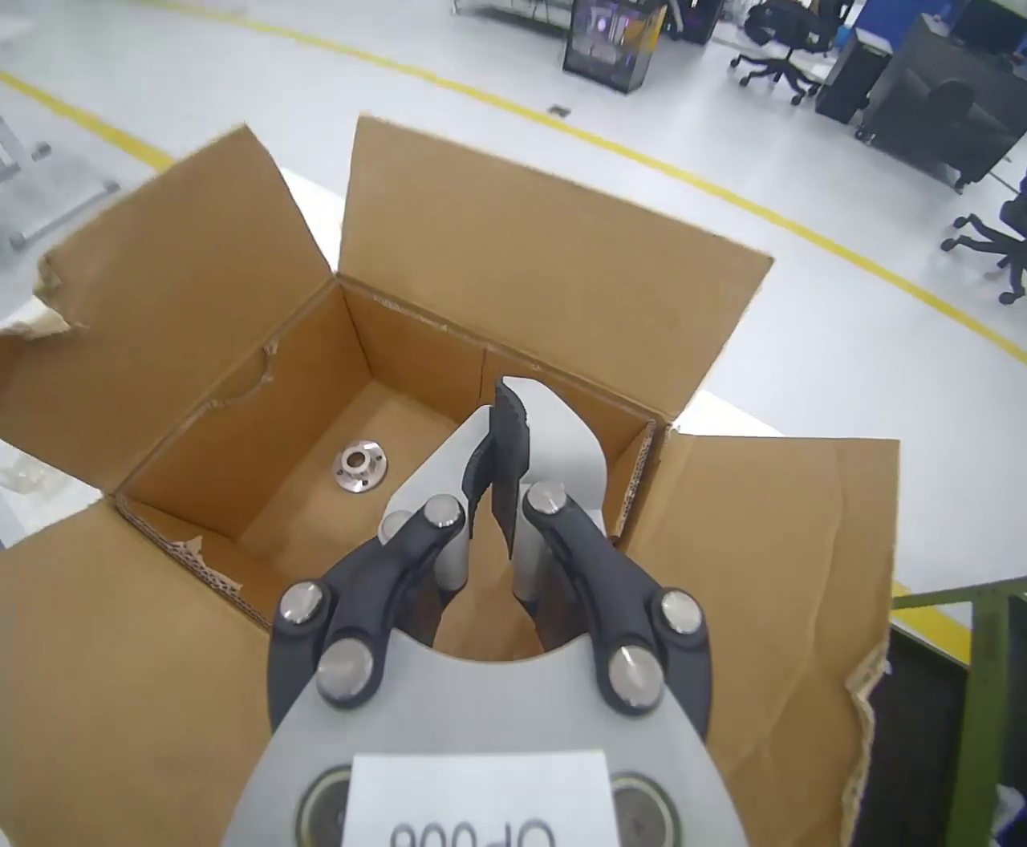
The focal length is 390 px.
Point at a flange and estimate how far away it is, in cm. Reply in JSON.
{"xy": [361, 467], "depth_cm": 39.0}
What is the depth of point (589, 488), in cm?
9.5
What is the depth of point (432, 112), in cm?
200.8
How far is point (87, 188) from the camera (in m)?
1.501
